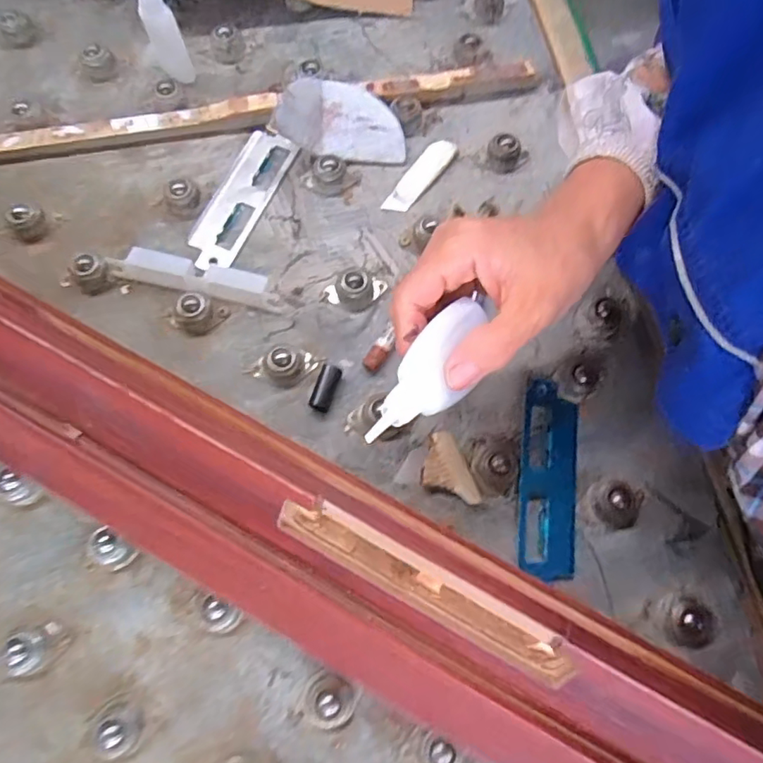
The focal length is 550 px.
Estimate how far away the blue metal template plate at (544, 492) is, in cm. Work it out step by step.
Endpoints: (549, 379), (544, 581)
True size ≈ 13.6 cm
Size in pixels = √((549 − 544)² + (581 − 379)²) = 202 px
Distance from the camera = focal length × true size ÷ size in pixels = 550 × 13.6 ÷ 202 = 37.0 cm
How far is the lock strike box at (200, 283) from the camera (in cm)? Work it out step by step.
Endpoints: (107, 266), (291, 308)
True size ≈ 13.7 cm
Size in pixels = √((291 − 107)² + (308 − 266)²) = 189 px
Distance from the camera = focal length × true size ÷ size in pixels = 550 × 13.7 ÷ 189 = 39.9 cm
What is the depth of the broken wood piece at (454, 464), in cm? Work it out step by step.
Endpoints: (437, 431), (471, 506)
True size ≈ 5.4 cm
Size in pixels = √((471 − 437)² + (506 − 431)²) = 82 px
Distance from the camera = focal length × true size ÷ size in pixels = 550 × 5.4 ÷ 82 = 36.2 cm
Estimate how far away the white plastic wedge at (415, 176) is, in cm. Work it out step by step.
Endpoints: (450, 142), (390, 211)
True size ≈ 7.3 cm
Size in pixels = √((450 − 390)² + (211 − 142)²) = 91 px
Distance from the camera = focal length × true size ÷ size in pixels = 550 × 7.3 ÷ 91 = 44.1 cm
